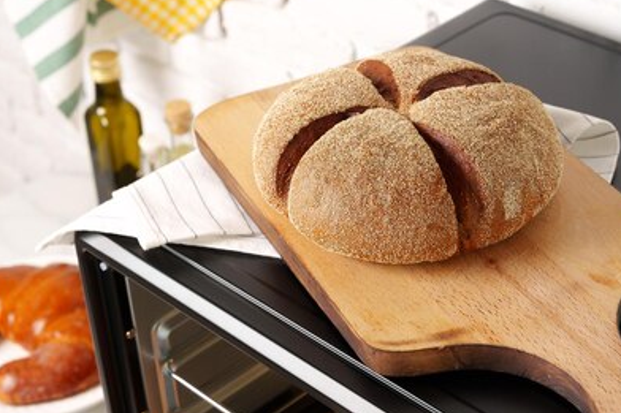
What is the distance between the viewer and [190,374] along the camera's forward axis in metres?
1.01

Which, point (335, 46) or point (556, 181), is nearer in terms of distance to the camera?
point (556, 181)

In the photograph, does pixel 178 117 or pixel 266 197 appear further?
pixel 178 117

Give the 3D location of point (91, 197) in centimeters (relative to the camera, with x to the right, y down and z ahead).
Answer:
(-36, -2, 184)

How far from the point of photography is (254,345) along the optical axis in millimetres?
778

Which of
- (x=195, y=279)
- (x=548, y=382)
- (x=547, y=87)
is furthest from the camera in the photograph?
(x=547, y=87)

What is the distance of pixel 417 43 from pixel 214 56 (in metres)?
0.56

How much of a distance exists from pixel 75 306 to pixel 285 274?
666mm

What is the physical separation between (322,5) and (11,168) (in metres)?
0.99

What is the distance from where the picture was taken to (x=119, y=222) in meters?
0.88

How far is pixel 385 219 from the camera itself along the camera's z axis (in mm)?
738

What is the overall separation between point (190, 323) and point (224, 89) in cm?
69

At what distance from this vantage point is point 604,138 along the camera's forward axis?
0.92 m

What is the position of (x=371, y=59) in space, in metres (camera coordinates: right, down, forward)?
(0.05, -0.11, 0.87)

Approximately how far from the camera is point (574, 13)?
1154 mm

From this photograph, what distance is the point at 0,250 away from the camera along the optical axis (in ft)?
5.72

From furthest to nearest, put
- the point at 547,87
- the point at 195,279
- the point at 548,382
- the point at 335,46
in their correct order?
the point at 335,46
the point at 547,87
the point at 195,279
the point at 548,382

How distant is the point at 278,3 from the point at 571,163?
2.23 feet

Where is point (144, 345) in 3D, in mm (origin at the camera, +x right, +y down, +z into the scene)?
(-141, 119, 965)

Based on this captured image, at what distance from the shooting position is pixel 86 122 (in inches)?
60.2

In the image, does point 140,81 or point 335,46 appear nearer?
point 335,46

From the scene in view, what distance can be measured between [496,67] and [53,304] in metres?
0.67

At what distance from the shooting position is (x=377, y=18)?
135 cm
